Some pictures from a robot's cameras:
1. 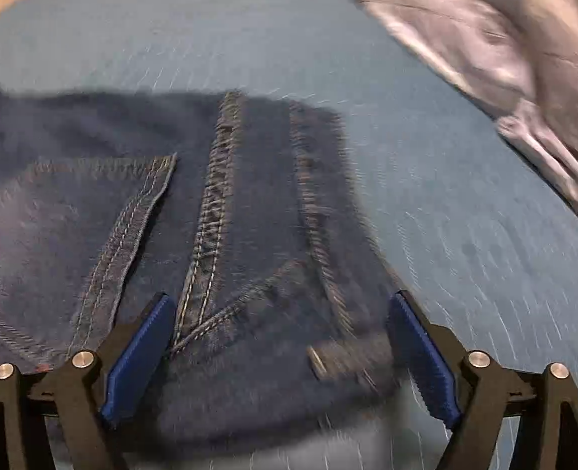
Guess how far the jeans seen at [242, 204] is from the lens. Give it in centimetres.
About 17.7cm.

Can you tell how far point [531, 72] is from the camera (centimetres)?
About 27.9cm.

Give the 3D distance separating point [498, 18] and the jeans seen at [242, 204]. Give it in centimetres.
About 46.5cm.

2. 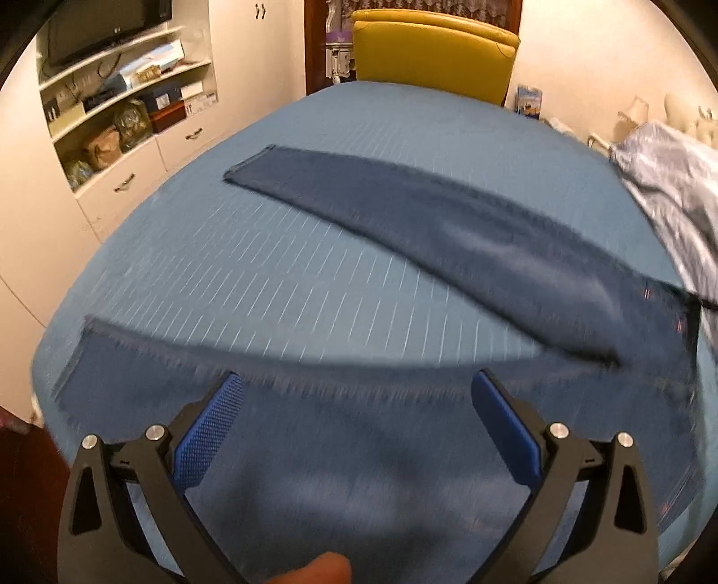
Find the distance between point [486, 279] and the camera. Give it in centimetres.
About 28.9cm.

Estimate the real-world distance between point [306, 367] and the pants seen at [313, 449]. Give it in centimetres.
About 6.9cm.

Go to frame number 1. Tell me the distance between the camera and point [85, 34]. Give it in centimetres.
About 33.1cm.

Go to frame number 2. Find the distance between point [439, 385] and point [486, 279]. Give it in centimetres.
About 14.2cm.

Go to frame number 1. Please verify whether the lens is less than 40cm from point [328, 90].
Yes.

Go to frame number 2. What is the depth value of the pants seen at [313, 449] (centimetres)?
About 18.3cm.

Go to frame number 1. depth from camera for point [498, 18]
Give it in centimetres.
About 29.2cm.

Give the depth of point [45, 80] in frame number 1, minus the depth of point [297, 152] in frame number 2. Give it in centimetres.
-21.3cm.

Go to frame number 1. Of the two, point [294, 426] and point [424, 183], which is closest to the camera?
Point [294, 426].

